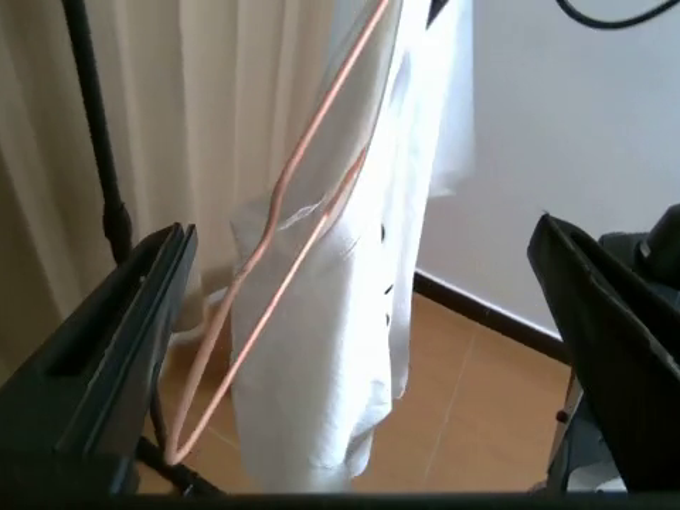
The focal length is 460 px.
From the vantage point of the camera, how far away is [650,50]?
3.370 ft

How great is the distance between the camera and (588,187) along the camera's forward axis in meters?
1.25

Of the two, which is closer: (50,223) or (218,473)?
(50,223)

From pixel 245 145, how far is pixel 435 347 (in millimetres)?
905

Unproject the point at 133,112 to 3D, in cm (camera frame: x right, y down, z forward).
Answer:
(-35.1, -24.2, 76.6)

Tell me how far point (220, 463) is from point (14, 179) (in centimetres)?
81.6

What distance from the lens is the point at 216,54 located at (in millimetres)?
877

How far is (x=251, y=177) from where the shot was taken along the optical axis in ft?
4.20

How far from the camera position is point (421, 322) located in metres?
1.63

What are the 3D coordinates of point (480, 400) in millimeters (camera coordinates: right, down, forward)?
(435, 450, 1426)

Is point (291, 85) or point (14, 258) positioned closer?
point (14, 258)

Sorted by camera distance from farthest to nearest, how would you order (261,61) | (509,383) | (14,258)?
(509,383)
(261,61)
(14,258)

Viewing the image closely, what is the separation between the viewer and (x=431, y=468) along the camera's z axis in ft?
4.06

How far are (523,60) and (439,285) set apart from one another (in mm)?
765

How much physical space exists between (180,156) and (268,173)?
0.45m

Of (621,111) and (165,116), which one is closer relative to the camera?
(165,116)

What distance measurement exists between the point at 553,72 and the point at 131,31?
0.96 meters

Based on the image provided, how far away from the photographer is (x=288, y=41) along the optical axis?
110.6 cm

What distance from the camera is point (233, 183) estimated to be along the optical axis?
119.8 cm

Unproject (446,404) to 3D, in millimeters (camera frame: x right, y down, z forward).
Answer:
(324, 455, 1399)

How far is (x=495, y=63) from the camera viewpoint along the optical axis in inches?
46.74

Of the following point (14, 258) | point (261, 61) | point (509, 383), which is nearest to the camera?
point (14, 258)

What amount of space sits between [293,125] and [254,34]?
0.41 meters
